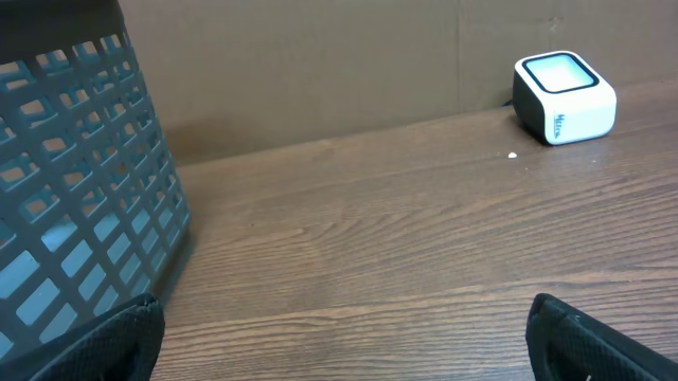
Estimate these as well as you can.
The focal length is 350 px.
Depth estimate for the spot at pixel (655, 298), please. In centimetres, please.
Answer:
Somewhere near 25.3cm.
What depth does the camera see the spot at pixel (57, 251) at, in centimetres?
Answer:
Looks like 21.2cm.
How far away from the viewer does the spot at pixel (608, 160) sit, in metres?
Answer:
About 0.402m from the camera.
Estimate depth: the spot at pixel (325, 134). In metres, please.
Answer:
It's 0.634m away.
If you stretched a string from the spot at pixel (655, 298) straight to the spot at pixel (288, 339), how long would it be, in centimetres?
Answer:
28.1cm or so.
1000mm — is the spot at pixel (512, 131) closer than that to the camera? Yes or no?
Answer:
yes
